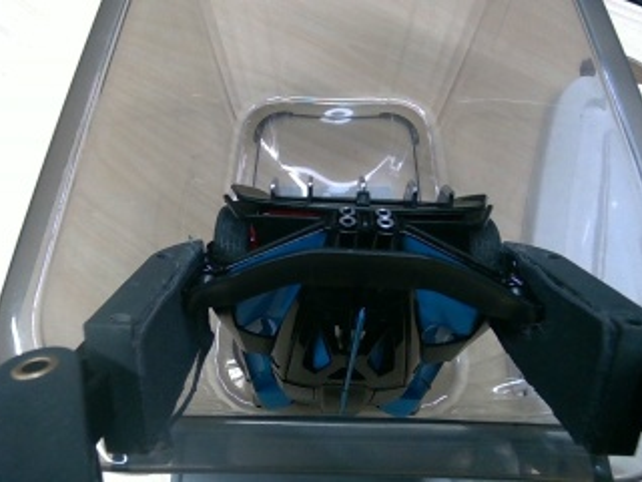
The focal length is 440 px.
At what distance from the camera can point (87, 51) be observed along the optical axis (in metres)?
0.135

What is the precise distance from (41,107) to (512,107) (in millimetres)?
320

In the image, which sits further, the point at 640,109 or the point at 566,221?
the point at 566,221

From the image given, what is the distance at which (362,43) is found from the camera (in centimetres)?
32.0

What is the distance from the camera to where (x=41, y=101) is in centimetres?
29.5

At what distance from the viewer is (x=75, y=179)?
0.383 feet

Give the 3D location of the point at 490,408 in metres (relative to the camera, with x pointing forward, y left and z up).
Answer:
(0.211, -0.082, -0.081)

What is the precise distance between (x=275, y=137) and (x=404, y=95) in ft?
0.307

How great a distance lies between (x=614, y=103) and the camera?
125 mm

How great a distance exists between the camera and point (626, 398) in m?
0.064

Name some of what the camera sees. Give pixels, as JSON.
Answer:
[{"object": "blue-and-black toy racing car", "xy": [346, 302]}]

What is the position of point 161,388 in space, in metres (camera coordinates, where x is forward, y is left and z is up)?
(0.070, 0.026, -0.024)

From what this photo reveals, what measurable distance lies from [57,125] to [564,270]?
13.3 cm

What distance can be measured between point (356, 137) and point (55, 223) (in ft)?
0.670

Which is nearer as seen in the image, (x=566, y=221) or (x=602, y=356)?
(x=602, y=356)

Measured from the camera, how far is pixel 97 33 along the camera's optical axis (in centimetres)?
13.8

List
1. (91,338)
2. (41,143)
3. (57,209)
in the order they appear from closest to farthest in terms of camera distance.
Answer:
1. (91,338)
2. (57,209)
3. (41,143)

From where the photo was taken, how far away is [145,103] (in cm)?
29.2
